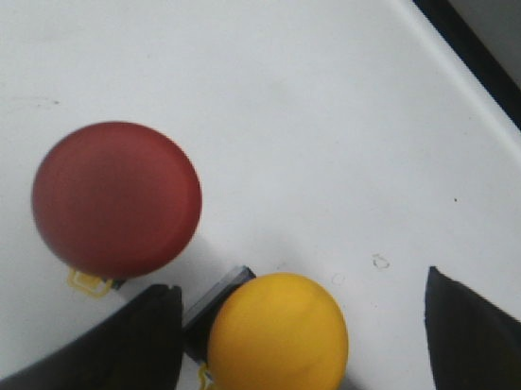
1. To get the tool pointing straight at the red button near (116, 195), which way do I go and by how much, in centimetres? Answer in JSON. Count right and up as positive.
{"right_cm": -4.4, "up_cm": 3.5}
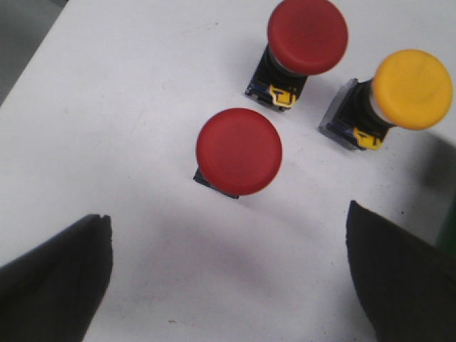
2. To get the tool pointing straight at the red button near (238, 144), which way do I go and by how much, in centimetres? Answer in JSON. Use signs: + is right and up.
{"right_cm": 0.5, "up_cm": 2.3}
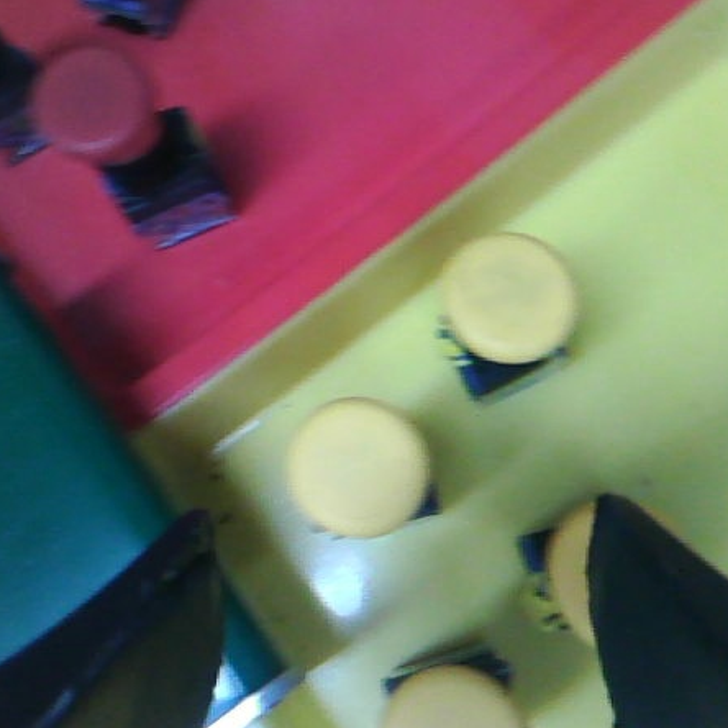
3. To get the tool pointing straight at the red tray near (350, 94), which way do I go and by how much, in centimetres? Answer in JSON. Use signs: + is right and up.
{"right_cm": -2.1, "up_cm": 5.2}
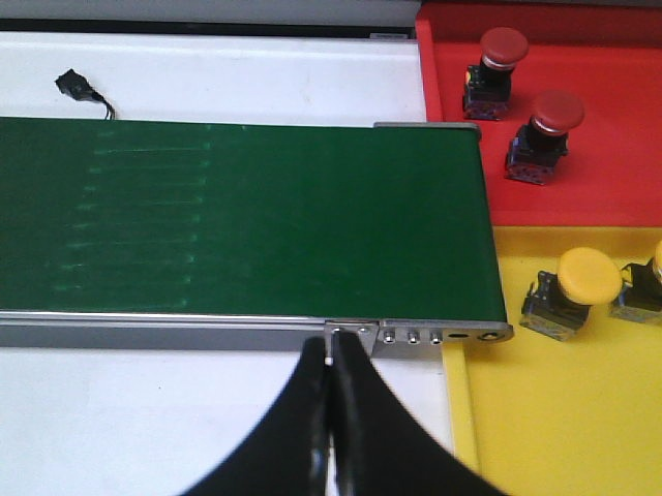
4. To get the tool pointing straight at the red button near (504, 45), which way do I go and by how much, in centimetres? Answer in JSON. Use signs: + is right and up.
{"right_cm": 13.7, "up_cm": 7.1}
